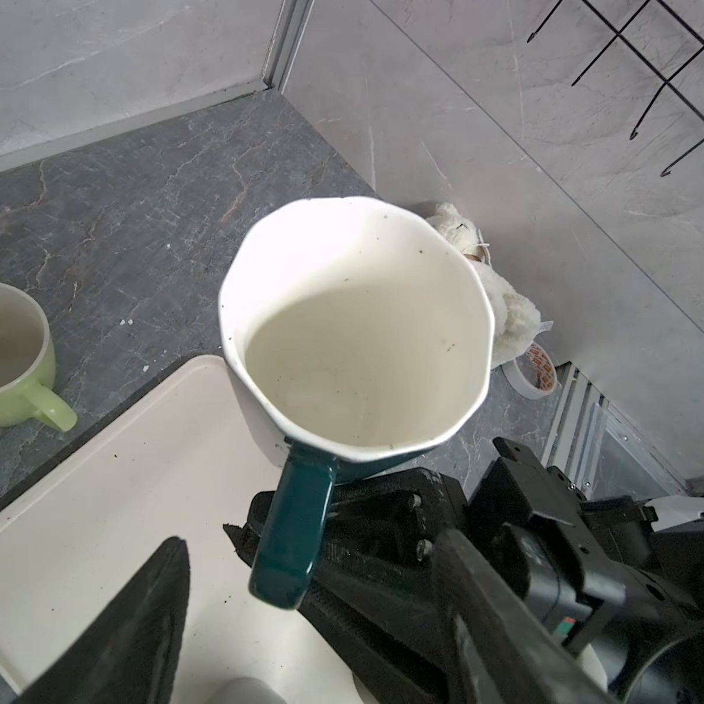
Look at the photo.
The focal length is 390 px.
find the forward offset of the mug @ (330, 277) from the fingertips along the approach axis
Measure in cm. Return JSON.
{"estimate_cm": 8.3}
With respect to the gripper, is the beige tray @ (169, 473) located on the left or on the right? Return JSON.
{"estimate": "left"}
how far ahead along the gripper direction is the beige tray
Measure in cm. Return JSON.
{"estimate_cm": 21.2}
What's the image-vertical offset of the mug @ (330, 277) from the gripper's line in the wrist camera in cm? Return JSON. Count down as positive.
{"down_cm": -3.8}
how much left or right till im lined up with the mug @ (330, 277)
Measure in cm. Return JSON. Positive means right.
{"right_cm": 0.7}
